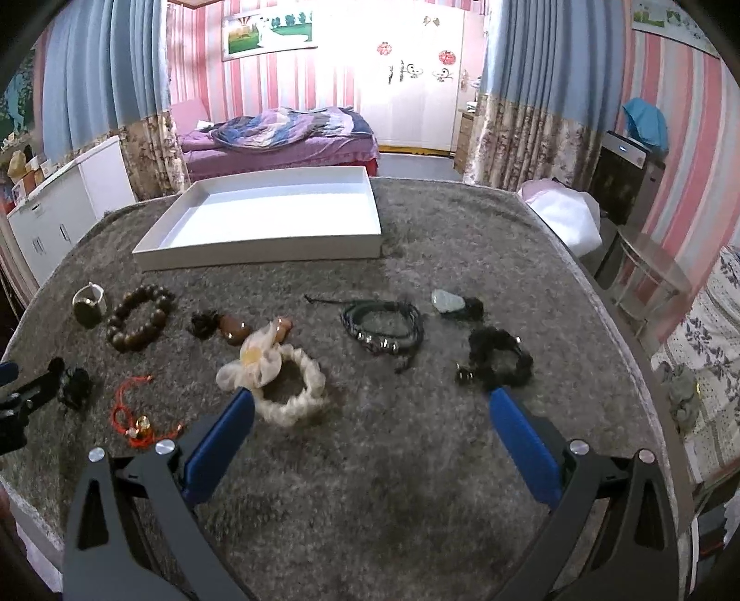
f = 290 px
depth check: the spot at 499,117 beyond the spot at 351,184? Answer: yep
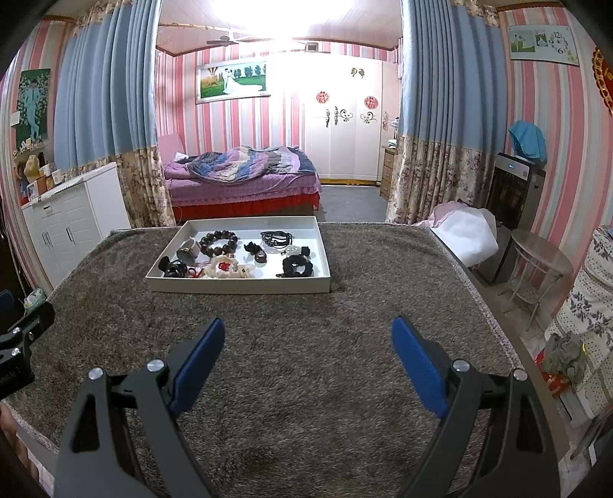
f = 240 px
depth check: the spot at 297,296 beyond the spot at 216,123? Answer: nope
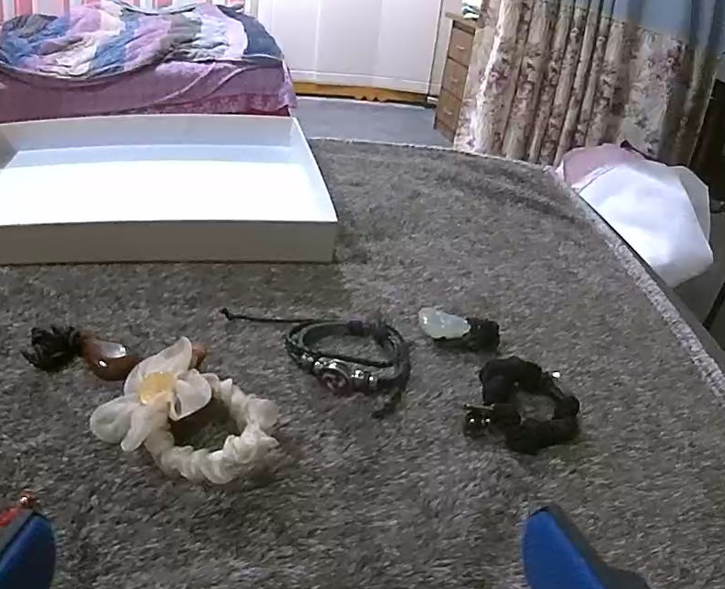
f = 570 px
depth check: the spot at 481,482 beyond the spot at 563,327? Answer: nope
